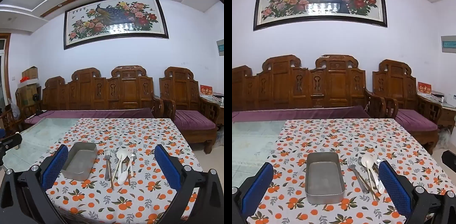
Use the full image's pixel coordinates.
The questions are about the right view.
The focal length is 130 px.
Input: what is distance between the overlapping utensils at 368,175 and point 301,110
Output: 1137 mm
Input: Depth estimate for point 251,201, please.
Output: 52 mm
Input: Can you tell how far point 301,110 is from the camera?
Output: 1398 mm
Input: Which is closer to the camera if you compare point 267,33 and the overlapping utensils at 368,175?
Output: The overlapping utensils at 368,175
Input: How far away does point 348,76 sit from the point where this was shot?
Output: 1566 mm
Input: What's the z-distance of point 432,91 from the camera?
Output: 1714 mm
Input: Between point 359,181 and point 273,223, which is at greater depth?
Output: Point 359,181
Input: Could you work out the distance between point 432,91 and point 267,33?
Output: 2531 mm
